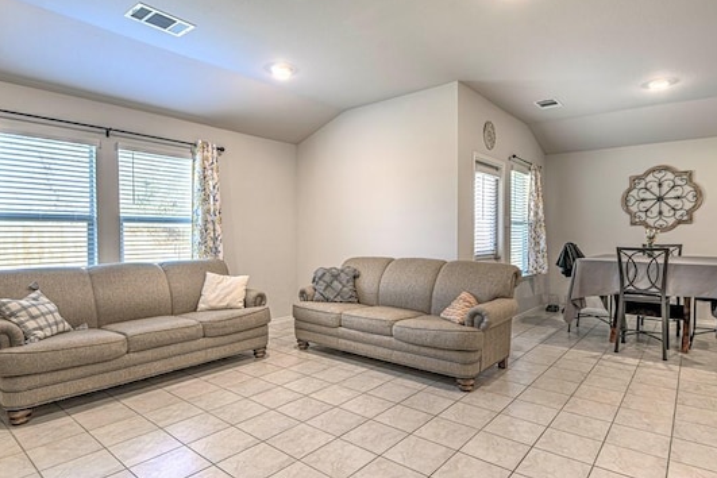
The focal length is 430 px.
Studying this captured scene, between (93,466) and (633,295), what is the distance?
15.6ft

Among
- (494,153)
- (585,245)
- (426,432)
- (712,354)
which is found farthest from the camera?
(585,245)

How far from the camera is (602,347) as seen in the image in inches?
175

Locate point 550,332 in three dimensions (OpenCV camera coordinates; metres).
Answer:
(2.31, 1.13, 5.09)

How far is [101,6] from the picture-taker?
303 centimetres

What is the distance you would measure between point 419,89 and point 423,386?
310cm

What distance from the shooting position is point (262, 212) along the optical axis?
18.5ft

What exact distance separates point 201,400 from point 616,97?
529 centimetres

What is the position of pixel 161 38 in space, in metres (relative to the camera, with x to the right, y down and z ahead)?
(-1.60, -1.63, 3.52)

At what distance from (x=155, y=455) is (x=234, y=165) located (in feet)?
12.0

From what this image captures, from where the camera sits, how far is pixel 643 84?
14.7 ft

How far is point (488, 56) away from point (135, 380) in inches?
158

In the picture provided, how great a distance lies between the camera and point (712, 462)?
7.22ft

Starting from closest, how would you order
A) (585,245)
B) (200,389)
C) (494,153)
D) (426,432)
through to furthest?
(426,432)
(200,389)
(494,153)
(585,245)

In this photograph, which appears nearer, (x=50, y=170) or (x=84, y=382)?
(x=84, y=382)

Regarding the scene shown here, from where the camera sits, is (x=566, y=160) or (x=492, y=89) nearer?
(x=492, y=89)

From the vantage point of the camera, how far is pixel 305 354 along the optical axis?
4292mm

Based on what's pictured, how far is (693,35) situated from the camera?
3.43 m

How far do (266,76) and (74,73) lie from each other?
1649mm

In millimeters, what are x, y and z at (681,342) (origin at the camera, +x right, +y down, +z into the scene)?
(3407, 1092, 4443)

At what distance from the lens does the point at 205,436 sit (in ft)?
8.34

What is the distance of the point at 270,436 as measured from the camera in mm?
2531

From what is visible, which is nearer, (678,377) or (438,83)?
(678,377)
